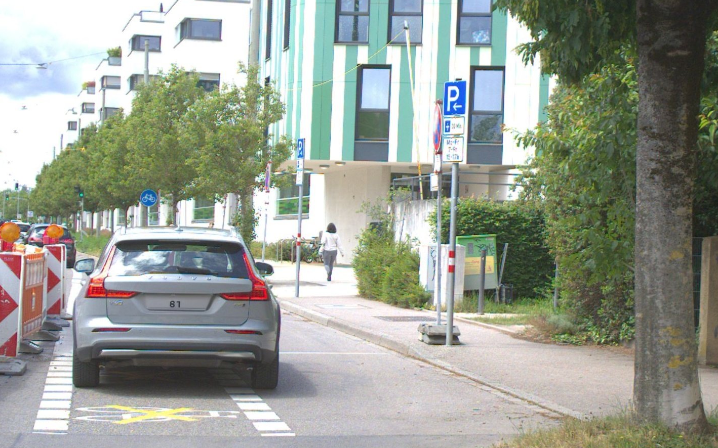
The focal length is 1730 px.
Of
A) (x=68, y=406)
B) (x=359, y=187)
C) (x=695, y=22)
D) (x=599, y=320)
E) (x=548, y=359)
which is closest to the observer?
(x=695, y=22)

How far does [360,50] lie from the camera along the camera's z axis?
191 ft

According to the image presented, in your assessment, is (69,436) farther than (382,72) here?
No

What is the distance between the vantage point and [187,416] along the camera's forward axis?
13.6 m

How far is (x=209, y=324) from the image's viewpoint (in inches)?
570

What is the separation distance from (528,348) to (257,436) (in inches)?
357

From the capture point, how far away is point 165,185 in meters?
70.5

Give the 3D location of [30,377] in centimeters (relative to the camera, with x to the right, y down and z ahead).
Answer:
(-317, 148, 1667)

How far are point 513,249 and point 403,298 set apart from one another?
2.94 m

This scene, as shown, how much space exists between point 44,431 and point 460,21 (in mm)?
46153

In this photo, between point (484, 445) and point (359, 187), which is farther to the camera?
point (359, 187)

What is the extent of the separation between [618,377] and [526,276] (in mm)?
13952

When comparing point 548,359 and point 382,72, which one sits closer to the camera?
point 548,359

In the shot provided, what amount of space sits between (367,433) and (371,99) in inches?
1804

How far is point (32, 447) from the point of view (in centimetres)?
1141

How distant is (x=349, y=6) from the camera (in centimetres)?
5837

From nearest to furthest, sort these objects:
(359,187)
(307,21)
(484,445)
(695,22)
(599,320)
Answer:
(695,22) → (484,445) → (599,320) → (307,21) → (359,187)

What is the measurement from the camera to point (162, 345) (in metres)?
14.4

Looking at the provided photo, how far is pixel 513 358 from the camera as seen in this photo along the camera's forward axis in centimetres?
2000

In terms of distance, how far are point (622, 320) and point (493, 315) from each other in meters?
6.24

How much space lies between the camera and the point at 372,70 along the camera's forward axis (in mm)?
58158

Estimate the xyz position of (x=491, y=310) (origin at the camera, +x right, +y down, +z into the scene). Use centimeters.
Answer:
(230, 148, 3004)

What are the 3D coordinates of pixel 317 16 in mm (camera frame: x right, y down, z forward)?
(-1410, -6987, 58807)
